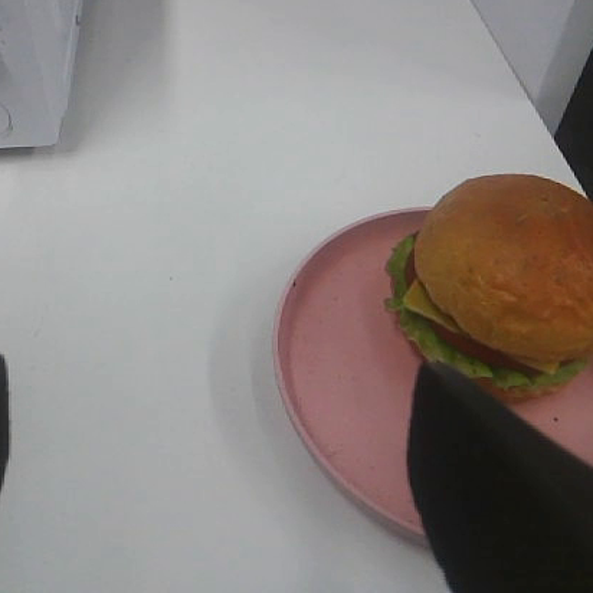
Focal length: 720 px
**What lateral offset separates the plate at x=331, y=376 from the gripper's fingertips? Use metres. Tell me briefly.**
Best guess: 0.069 metres right.

**Is the plate at x=331, y=376 beyond where the jaws end up after a 0.12 metres advance along their pointing direction?**
Yes.

**Distance from the jaw tips to the burger at x=514, y=279 along the approach axis? Use metres. Tell me briefly.**
Around 0.200 metres forward.

**Lateral shift needed to align the end effector with the burger at x=514, y=279? Use metres. Tell me briefly.**
Maybe 0.143 metres right.

